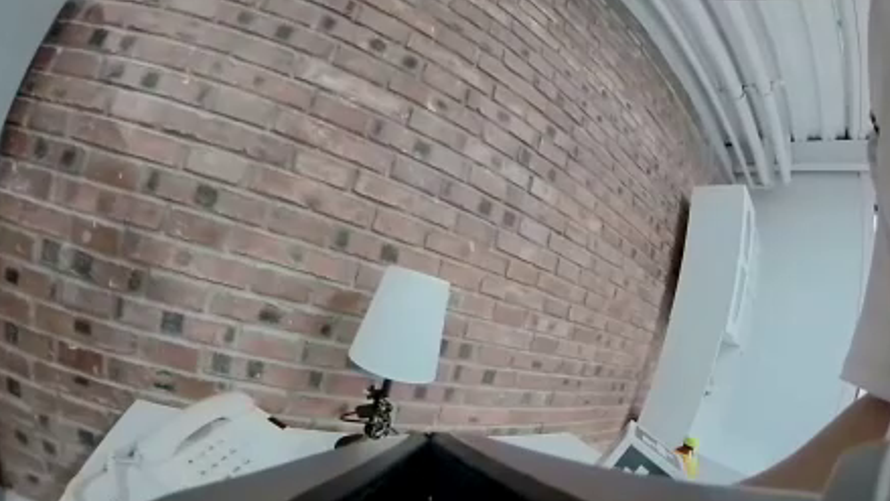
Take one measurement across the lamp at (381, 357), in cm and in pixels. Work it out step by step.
Actual size: about 14.9 cm
Edge pixels: (348, 352), (436, 367)
Apparent size = sqrt((436 - 348)^2 + (367 - 352)^2) = 89 px
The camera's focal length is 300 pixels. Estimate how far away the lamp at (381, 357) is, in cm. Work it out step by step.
Depth = focal length * actual size / apparent size = 300 * 14.9 / 89 = 50.2 cm
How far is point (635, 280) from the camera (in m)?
1.124
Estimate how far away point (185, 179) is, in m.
0.434
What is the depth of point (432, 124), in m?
0.633
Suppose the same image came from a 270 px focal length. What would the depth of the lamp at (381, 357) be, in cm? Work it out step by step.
Depth = focal length * actual size / apparent size = 270 * 14.9 / 89 = 45.2 cm
